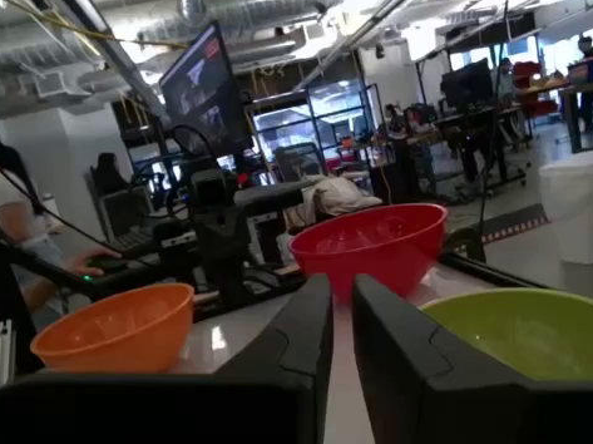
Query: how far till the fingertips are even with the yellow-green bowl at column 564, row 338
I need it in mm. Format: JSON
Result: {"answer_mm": 187}
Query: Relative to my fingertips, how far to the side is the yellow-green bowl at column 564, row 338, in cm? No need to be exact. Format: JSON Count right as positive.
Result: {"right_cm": 21}
